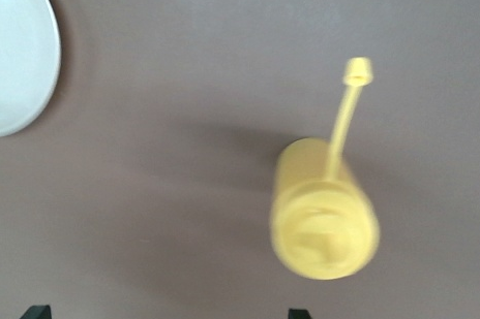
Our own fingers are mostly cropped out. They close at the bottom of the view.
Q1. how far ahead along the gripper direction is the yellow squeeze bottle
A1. 0.079 m

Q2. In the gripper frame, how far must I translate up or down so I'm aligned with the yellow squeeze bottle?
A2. Up by 0.016 m

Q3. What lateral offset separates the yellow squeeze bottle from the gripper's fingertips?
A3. Right by 0.087 m

